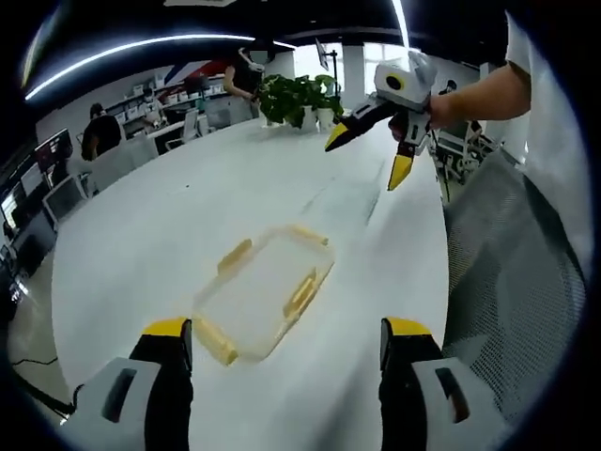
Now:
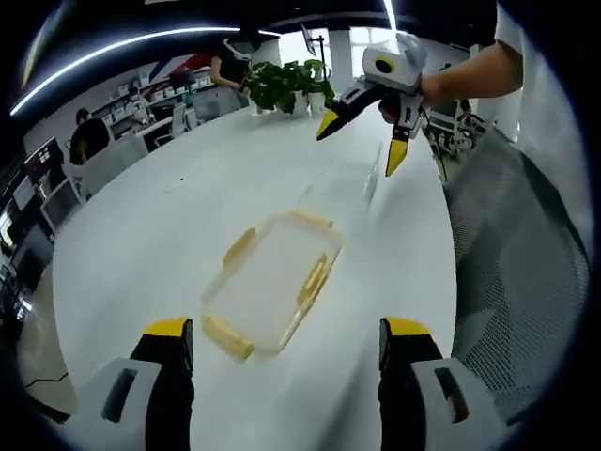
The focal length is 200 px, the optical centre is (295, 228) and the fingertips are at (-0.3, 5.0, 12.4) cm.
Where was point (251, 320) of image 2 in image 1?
[239, 327]
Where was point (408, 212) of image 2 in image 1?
[405, 232]
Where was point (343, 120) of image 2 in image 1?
[352, 134]
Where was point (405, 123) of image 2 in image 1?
[411, 140]
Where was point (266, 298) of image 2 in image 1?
[255, 307]
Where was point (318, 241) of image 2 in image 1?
[312, 257]
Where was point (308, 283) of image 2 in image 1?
[295, 297]
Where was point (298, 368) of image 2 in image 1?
[285, 375]
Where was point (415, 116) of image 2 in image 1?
[422, 133]
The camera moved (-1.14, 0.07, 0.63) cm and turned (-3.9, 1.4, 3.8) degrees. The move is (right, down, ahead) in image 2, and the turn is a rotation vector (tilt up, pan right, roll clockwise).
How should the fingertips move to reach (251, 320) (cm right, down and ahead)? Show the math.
Same point in image 1: (239, 327)
Lens distortion: too large to triangulate
Depth by eye ~ 18.7 cm
Right of the camera ~ -4.5 cm
Down from the camera ~ 9.5 cm
Offset = (right, down, depth) - fingertips = (-4.5, 9.5, 18.7) - (-0.3, 5.0, 12.4) = (-4.2, 4.5, 6.3) cm
Is that point where the fingertips would close? no
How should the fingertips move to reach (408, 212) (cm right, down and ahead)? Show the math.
Same point in image 1: (405, 232)
Lens distortion: too large to triangulate
Depth by eye ~ 28.0 cm
Right of the camera ~ 17.9 cm
Down from the camera ~ -2.4 cm
Offset = (right, down, depth) - fingertips = (17.9, -2.4, 28.0) - (-0.3, 5.0, 12.4) = (18.2, -7.4, 15.6) cm
Is that point where the fingertips would close? no
